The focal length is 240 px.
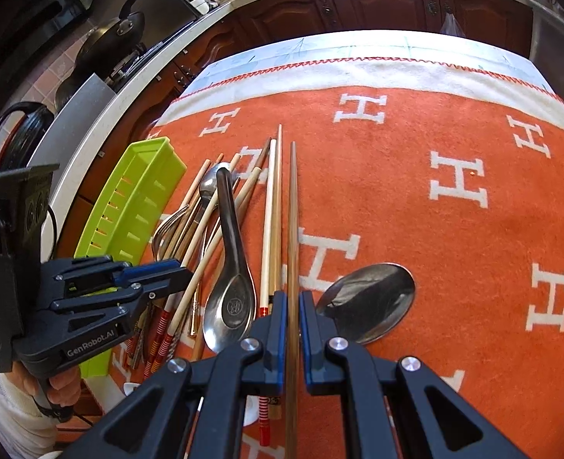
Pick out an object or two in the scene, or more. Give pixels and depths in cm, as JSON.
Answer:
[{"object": "large metal spoon", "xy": [368, 301], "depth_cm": 10.9}]

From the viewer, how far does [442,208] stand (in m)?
0.129

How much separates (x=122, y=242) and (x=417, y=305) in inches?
10.03

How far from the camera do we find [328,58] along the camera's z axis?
0.254 metres

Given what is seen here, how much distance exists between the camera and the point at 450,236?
12.0 cm

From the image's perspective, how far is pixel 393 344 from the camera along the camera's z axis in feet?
0.363

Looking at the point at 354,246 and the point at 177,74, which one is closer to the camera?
the point at 354,246

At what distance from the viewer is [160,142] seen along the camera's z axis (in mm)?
233

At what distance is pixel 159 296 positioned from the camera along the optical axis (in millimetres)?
147

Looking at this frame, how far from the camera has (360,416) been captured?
44 mm

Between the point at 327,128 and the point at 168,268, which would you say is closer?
the point at 168,268

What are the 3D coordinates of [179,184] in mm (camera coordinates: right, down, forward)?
(-116, -51, 247)

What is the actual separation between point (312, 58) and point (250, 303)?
321 millimetres

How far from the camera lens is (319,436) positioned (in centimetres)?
10.0

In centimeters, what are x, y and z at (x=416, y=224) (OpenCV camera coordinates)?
(8.5, -0.4, 13.3)

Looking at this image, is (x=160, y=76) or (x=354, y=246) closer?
(x=354, y=246)

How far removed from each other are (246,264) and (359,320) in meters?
0.088

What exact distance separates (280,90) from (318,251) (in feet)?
0.682
